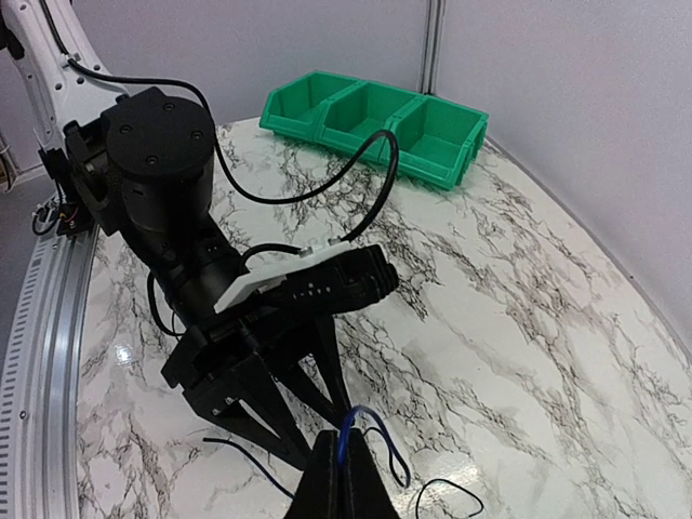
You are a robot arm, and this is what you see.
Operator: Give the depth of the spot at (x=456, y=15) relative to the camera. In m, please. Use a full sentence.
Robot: The spot at (x=456, y=15) appears at a camera distance of 0.668 m.
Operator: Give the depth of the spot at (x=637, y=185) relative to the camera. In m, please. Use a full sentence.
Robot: The spot at (x=637, y=185) appears at a camera distance of 0.397 m.
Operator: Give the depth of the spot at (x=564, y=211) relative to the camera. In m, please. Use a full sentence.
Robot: The spot at (x=564, y=211) appears at a camera distance of 0.535 m.
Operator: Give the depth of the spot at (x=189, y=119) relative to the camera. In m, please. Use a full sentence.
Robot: The spot at (x=189, y=119) appears at a camera distance of 0.174 m.
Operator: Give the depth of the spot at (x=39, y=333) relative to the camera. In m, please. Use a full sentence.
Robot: The spot at (x=39, y=333) appears at a camera distance of 0.360 m.
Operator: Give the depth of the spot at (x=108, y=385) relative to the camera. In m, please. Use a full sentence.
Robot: The spot at (x=108, y=385) appears at a camera distance of 0.322 m.
